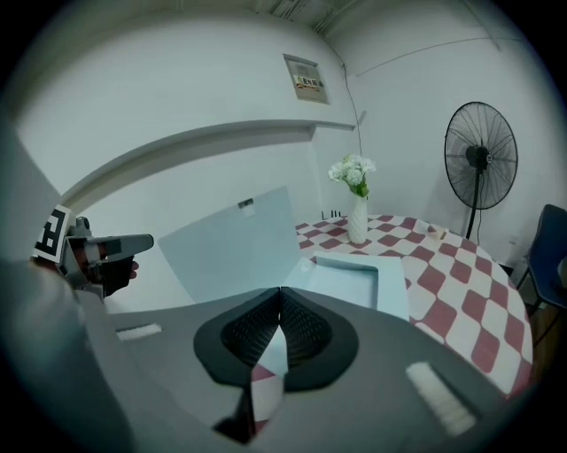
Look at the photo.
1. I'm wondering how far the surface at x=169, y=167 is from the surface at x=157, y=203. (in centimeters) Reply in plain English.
distance from the surface at x=157, y=203 to the surface at x=169, y=167 is roughly 26 centimeters
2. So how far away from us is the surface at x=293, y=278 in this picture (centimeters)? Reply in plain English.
The depth of the surface at x=293, y=278 is 38 centimeters.
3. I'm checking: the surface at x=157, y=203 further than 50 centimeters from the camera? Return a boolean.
true
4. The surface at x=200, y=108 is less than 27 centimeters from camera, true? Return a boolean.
false
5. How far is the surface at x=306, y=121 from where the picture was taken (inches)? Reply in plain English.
Seen from the camera, the surface at x=306, y=121 lies at a depth of 39 inches.
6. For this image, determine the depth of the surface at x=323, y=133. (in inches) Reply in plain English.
The distance from the camera to the surface at x=323, y=133 is 44 inches.
